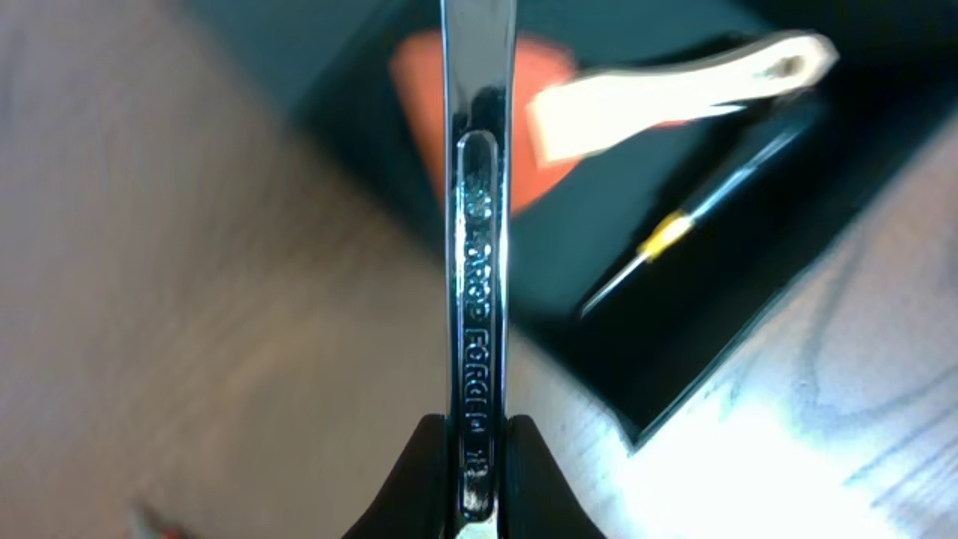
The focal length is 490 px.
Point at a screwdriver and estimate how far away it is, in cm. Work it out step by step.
Position in the image: (780, 129)
Endpoints: (590, 297), (815, 97)
Size in pixels = √((815 - 590)² + (297 - 97)²) = 301 px
True size ≈ 14.7 cm
Depth = focal length · true size / size in pixels = 490 · 14.7 / 301 = 23.9 cm
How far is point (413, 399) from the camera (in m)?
0.27
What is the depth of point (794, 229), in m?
0.24
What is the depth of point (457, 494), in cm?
7.6
